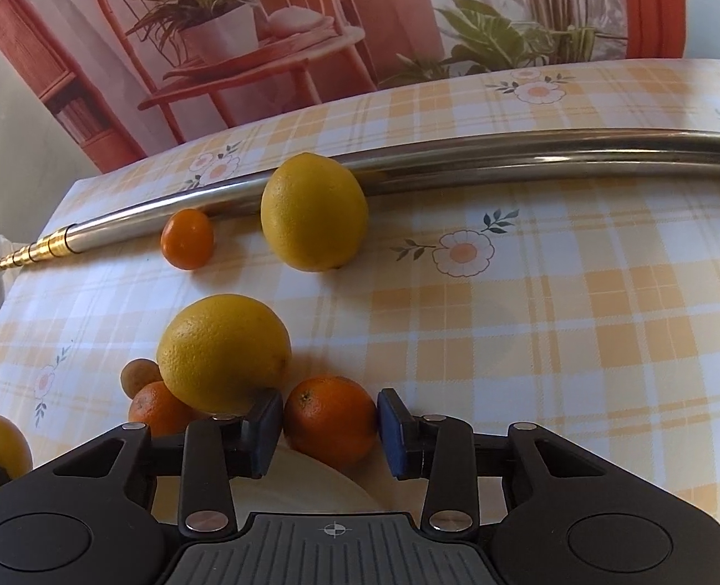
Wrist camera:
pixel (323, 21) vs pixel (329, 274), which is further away Pixel (323, 21)
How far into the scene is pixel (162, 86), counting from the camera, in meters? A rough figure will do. Approximately 0.65 metres
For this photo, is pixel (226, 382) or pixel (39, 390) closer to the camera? Pixel (226, 382)
